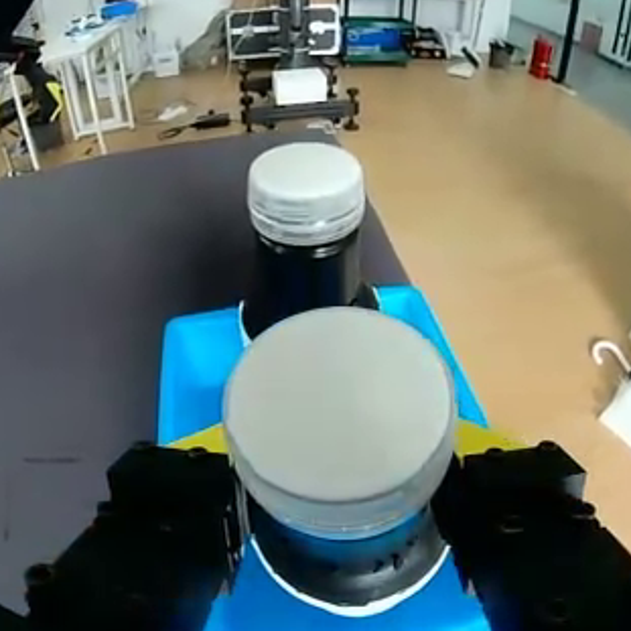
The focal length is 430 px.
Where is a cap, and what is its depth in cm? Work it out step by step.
Position in the image: (305, 183)
Edge pixels: (248, 194), (364, 194)
Size in pixels = 364 - 248 = 116 px
Real size ≈ 3.8 cm
Depth = focal length * real size / size in pixels = 430 * 3.8 / 116 = 14.1 cm
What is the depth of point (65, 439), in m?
0.24
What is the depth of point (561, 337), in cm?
135.7
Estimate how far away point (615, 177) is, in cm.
225.4
